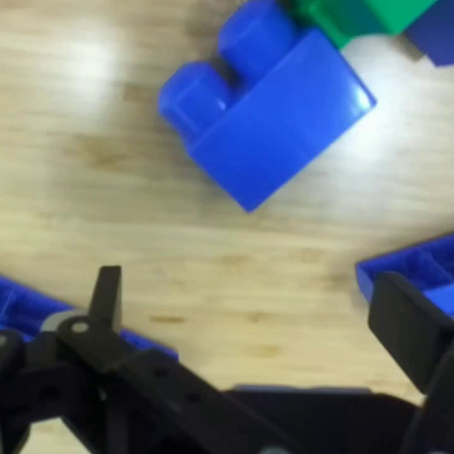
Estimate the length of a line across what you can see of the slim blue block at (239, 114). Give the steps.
True span: about 5.9 cm
Edge pixels: (191, 157), (326, 39)
Span in pixels = sqrt((326 - 191)^2 + (157 - 39)^2) = 179 px
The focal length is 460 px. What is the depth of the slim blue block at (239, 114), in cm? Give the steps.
Distance from the camera = focal length * true span / span in pixels = 460 * 5.9 / 179 = 15.2 cm
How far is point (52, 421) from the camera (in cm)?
27.3
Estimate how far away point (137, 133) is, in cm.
20.3
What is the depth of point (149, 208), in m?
0.219
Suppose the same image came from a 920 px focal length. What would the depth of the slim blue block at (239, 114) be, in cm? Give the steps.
Distance from the camera = focal length * true span / span in pixels = 920 * 5.9 / 179 = 30.3 cm
